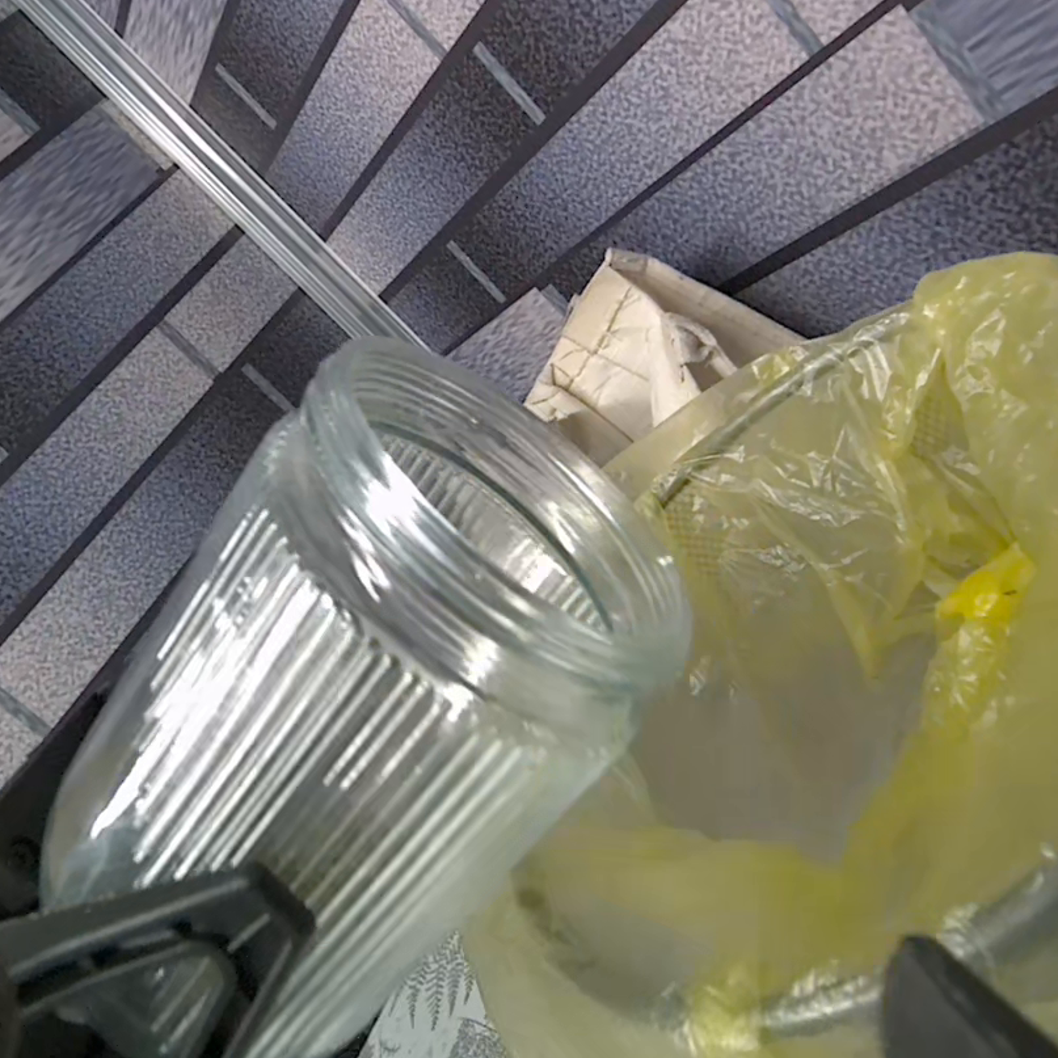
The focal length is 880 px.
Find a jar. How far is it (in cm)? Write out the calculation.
Location: (409, 649)
Edge pixels: (183, 577), (525, 851)
Apparent span = sqrt((525 - 183)^2 + (851 - 577)^2) = 438 px
True span: about 7.2 cm
Depth = focal length * true span / apparent span = 880 * 7.2 / 438 = 14.5 cm
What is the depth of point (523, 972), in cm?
23.2
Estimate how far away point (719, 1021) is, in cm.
18.3
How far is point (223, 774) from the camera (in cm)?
14.2
